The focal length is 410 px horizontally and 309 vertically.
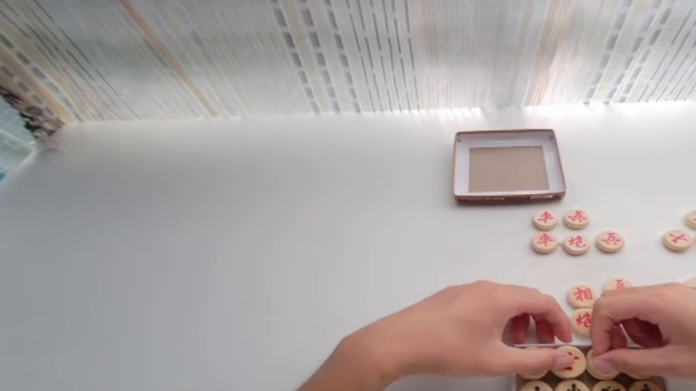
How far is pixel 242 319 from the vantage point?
0.436 meters

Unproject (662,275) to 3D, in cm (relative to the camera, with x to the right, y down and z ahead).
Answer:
(27.2, 9.9, 30.0)

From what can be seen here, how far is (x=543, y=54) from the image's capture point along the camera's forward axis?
0.404m

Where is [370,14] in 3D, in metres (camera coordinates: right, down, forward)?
(0.022, -0.239, 0.410)

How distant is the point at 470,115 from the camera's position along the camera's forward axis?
20.56 inches

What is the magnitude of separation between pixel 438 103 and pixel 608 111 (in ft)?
0.752

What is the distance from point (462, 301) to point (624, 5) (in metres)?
0.389

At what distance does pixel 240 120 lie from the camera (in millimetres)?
635

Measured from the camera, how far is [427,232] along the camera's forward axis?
403 millimetres

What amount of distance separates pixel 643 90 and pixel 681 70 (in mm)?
56

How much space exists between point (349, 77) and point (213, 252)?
0.964ft

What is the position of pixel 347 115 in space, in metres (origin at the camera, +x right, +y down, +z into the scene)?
(0.002, -0.145, 0.584)

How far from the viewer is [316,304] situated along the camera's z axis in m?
0.412

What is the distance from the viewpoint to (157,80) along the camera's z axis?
1.970 ft

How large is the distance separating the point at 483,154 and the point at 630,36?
23.3cm

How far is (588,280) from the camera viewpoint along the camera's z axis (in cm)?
32.0

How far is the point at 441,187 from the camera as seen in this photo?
425 mm

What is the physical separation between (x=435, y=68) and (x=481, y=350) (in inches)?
15.64
